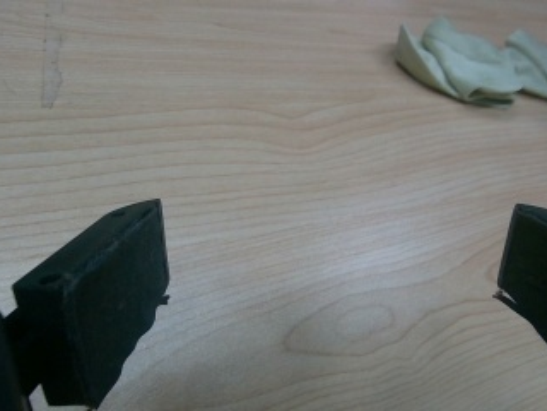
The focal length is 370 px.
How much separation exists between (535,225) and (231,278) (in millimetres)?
98

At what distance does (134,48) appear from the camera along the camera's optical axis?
0.229m

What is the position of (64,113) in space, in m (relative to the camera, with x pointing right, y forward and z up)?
(-0.099, 0.182, 0.044)

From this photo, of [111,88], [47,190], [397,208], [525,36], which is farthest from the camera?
[525,36]

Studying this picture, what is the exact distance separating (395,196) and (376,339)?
0.252 ft

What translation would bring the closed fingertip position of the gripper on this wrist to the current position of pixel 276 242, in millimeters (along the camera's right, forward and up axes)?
(-17, 40, -8)

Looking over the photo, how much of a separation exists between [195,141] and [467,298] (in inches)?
5.57

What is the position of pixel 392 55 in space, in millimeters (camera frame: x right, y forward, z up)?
(94, 285, 118)

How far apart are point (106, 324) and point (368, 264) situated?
10.7 centimetres

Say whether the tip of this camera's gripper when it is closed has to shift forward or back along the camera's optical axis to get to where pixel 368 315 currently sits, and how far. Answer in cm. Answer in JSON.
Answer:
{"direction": "forward", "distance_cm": 2.5}

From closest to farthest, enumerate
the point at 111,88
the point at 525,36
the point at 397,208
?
the point at 397,208, the point at 111,88, the point at 525,36

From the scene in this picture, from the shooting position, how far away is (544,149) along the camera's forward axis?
0.233 meters

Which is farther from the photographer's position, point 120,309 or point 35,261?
point 35,261

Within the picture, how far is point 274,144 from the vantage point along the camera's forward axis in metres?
0.191

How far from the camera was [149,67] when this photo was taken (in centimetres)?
21.8

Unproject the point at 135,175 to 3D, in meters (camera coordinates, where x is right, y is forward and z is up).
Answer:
(-0.059, 0.163, 0.013)

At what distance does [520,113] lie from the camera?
0.261 m

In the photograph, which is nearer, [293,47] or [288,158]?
[288,158]

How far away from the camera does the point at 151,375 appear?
113 millimetres

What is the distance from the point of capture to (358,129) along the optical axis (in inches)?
8.35

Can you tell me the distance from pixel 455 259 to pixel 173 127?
0.148 meters

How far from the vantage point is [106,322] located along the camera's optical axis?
7.0cm

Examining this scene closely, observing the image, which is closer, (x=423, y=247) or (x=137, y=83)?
(x=423, y=247)

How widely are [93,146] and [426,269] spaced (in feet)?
0.514

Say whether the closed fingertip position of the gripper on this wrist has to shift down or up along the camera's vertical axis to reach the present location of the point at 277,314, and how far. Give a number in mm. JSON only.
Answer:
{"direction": "down", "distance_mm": 32}

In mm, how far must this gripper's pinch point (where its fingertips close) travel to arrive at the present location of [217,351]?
55

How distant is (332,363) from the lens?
0.403 ft
